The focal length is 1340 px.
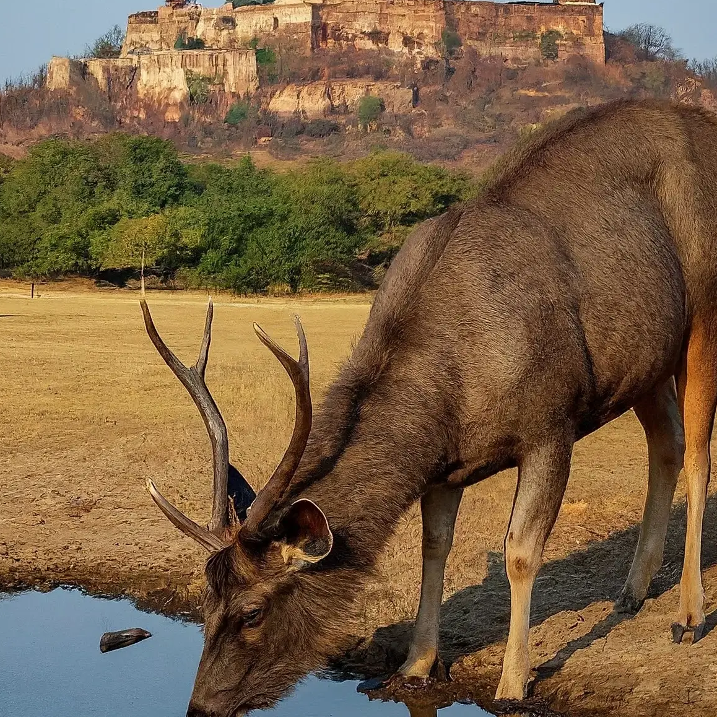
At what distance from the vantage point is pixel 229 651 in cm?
657

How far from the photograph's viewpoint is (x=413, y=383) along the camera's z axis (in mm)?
7252

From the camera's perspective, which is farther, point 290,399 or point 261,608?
point 290,399

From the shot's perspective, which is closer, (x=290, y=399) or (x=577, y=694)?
(x=577, y=694)

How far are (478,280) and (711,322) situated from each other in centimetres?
219

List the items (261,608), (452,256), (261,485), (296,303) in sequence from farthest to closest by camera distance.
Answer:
(296,303), (261,485), (452,256), (261,608)

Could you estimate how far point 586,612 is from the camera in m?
9.23

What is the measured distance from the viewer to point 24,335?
34789 mm

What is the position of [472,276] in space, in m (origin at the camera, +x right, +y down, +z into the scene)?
(0.64, -0.46, 7.58)

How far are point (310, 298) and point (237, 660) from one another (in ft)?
210

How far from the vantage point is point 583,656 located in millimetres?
8321

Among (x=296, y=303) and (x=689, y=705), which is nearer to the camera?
(x=689, y=705)

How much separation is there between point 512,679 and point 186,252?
72.1 m

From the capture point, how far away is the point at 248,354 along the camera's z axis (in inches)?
1163

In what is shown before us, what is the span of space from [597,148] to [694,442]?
2.06 meters

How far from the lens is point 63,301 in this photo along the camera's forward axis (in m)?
59.4

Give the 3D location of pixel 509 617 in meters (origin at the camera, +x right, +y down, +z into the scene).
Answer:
(1.00, 1.71, 8.87)

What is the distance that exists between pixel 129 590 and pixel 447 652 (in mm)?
2713

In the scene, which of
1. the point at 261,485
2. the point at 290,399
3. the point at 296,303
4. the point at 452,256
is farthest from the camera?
the point at 296,303

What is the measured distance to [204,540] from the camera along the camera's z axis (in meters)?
6.45

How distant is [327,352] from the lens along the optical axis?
1228 inches

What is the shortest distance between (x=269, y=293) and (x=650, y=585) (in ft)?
214

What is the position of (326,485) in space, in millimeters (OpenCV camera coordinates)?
(-162, 646, 6794)
